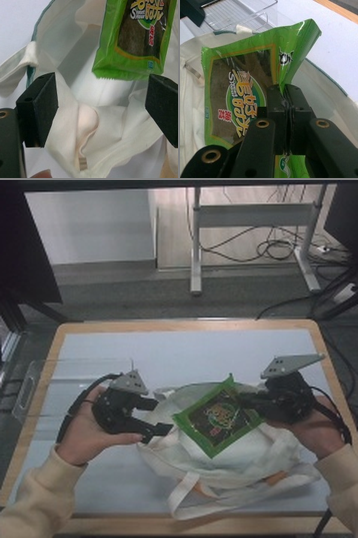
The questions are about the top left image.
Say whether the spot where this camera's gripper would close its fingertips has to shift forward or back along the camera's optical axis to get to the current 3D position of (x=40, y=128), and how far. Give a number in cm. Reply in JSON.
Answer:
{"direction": "back", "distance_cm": 2.8}

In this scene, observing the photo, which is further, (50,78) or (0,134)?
(50,78)

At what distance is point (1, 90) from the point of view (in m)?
0.162

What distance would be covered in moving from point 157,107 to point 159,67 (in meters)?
0.077

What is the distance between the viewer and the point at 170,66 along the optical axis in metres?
0.259

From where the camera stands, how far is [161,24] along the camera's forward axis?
159 mm

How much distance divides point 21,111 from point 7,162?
29 mm

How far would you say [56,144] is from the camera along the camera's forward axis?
160 mm

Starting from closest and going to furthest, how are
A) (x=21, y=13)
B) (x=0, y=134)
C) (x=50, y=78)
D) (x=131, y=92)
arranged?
(x=0, y=134) → (x=50, y=78) → (x=131, y=92) → (x=21, y=13)

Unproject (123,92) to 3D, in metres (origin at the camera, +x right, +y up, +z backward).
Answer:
(0.059, -0.007, -0.274)

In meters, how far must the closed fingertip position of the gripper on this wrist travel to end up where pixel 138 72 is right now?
0.063

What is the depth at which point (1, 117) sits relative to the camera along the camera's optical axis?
0.071 m

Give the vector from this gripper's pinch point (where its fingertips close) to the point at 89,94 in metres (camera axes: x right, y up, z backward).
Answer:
(-0.005, -0.014, -0.159)

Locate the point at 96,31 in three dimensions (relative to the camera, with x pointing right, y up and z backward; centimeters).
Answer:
(1.5, 11.2, -31.4)

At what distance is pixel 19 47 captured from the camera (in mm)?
296

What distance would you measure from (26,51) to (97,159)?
0.405 feet

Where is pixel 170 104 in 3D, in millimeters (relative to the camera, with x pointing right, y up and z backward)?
(44, -9, -86)

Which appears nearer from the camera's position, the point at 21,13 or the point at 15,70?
the point at 15,70

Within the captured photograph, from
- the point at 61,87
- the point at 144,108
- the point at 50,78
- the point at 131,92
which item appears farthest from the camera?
the point at 131,92

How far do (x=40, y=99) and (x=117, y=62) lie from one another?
0.252 feet

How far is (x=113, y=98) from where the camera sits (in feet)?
0.877

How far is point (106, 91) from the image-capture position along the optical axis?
27.1 cm

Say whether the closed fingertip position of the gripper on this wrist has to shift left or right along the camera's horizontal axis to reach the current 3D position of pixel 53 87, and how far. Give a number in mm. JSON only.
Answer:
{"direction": "left", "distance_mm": 29}

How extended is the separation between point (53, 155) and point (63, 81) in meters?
0.109

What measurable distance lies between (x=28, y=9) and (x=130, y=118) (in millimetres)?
303

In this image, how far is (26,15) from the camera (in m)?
0.330

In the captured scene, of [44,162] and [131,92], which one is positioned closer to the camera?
[44,162]
